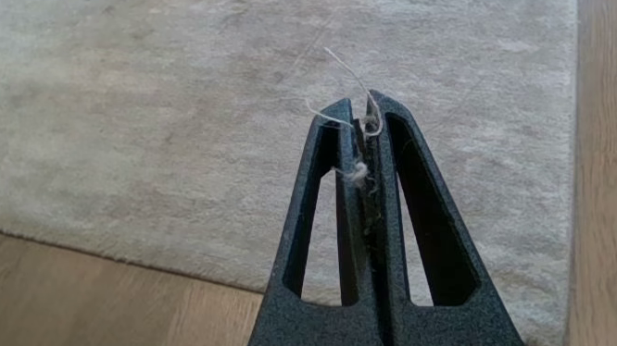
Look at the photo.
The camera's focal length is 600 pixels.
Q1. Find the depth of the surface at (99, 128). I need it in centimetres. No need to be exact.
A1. 101 centimetres.

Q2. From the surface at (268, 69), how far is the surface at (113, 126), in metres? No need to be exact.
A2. 0.28 metres.

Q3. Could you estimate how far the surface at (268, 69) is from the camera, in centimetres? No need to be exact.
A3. 106 centimetres.

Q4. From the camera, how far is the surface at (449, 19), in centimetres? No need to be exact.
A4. 110 centimetres.

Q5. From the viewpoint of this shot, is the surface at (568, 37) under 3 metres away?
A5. Yes.

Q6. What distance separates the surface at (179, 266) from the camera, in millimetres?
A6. 842 millimetres.

